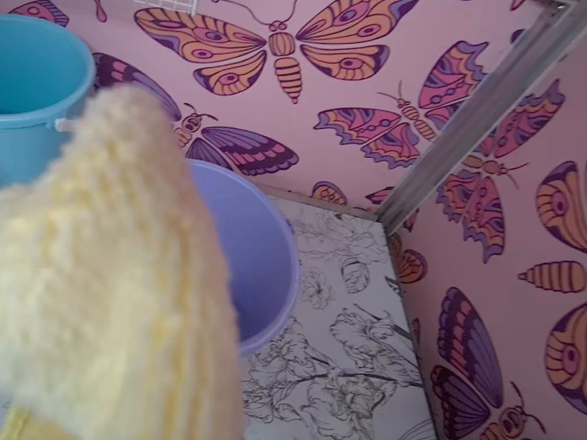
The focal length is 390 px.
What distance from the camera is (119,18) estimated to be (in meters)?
0.48

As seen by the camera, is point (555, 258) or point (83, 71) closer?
point (83, 71)

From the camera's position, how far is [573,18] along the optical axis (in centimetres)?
52.9

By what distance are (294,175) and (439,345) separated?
317 mm

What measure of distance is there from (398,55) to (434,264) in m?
0.30

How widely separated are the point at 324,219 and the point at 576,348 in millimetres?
336

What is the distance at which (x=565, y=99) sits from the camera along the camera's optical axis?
0.54 meters

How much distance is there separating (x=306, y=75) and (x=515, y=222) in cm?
31.4

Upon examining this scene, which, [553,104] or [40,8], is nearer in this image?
[40,8]

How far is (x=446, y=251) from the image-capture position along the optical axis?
0.67 metres

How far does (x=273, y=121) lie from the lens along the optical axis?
631 millimetres

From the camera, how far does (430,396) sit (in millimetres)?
652

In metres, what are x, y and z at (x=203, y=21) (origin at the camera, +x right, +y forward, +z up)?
(-0.123, 0.504, 0.257)

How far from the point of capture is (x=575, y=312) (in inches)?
19.54

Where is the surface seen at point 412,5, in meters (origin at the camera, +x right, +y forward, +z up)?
(0.141, 0.527, 0.254)

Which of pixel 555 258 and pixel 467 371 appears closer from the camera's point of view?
pixel 555 258

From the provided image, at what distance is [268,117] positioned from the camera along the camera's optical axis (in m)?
0.62

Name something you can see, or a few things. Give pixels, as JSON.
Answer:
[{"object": "fluffy pale yellow cloth", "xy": [86, 293]}]
